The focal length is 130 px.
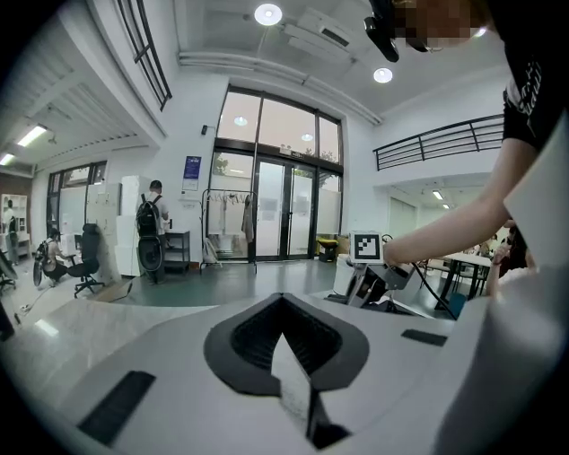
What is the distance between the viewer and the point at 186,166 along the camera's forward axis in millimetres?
2053

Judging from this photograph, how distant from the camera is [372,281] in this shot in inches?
9.28

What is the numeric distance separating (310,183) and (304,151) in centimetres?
83.7

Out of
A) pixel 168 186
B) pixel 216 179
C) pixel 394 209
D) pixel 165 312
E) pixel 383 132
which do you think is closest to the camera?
pixel 165 312

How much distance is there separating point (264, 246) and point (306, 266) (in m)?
1.043

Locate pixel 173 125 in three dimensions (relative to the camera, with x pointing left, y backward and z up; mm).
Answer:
(2177, -1837, 2040)

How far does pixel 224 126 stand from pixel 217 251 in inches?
108.20

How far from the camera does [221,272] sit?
2.256m

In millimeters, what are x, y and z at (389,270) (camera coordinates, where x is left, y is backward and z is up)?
(-203, -221, -83)

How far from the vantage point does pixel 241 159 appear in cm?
266.4

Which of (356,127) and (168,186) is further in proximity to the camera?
(356,127)

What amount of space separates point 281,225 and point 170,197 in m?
2.319

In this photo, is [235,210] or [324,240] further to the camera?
[324,240]

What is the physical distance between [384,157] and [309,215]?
3096 mm

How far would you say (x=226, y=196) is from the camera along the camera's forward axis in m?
2.433

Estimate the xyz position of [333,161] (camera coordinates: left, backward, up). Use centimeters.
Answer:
(-137.5, -348.6, 186.5)

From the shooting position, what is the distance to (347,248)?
121.40 inches

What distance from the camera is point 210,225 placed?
2.530m

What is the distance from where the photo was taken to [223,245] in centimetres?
268.7

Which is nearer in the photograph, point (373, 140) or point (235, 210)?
point (235, 210)

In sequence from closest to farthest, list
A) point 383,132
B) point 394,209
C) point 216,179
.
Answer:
point 216,179 → point 383,132 → point 394,209

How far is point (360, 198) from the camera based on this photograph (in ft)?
11.686

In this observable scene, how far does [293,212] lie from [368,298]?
9.823 ft
